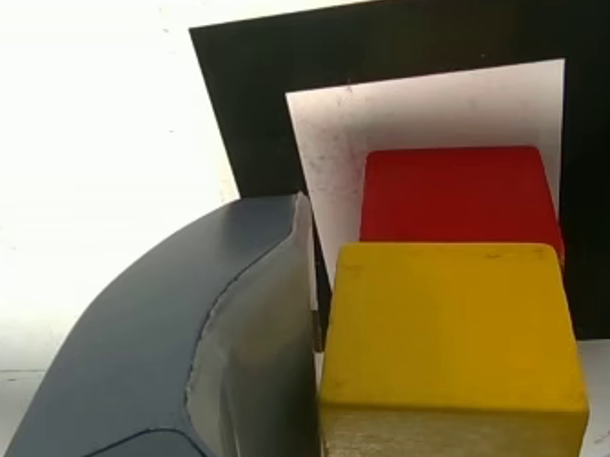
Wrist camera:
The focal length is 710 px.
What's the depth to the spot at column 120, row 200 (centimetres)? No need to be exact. It's about 19 centimetres away.
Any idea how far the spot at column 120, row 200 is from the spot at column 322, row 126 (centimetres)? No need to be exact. About 6 centimetres, straight-line.
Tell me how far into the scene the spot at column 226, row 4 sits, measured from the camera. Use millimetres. About 154 millimetres.
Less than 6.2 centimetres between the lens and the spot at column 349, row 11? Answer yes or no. no
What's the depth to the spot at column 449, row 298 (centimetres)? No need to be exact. 12 centimetres.
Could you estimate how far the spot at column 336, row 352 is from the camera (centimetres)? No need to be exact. Estimated at 12 centimetres.
